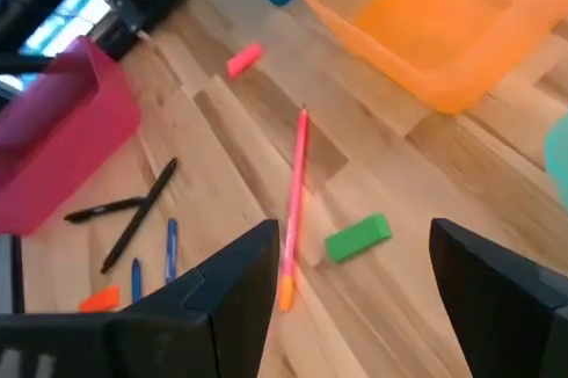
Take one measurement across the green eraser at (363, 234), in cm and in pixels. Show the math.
Real size ~ 5.2 cm
Edges: (326, 253), (387, 223)
Apparent size = sqrt((387 - 326)**2 + (253 - 223)**2) = 68 px
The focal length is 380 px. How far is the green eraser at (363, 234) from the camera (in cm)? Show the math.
Depth = focal length * real size / apparent size = 380 * 5.2 / 68 = 29.1 cm
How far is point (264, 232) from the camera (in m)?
0.095
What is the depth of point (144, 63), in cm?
55.8
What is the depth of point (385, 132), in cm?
31.7
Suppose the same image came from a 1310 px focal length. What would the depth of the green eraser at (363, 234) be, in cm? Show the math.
Depth = focal length * real size / apparent size = 1310 * 5.2 / 68 = 100.2 cm
